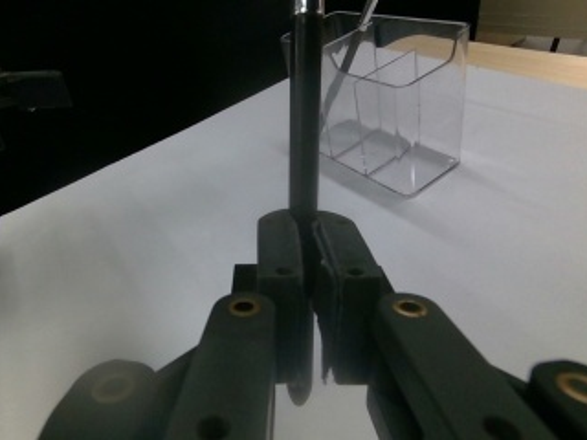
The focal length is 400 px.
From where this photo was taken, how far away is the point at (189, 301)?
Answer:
26.1 cm
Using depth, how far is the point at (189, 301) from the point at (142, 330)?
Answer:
3.5 cm
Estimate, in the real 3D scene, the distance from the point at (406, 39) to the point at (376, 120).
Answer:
6.9 cm
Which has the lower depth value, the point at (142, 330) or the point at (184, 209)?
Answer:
The point at (142, 330)
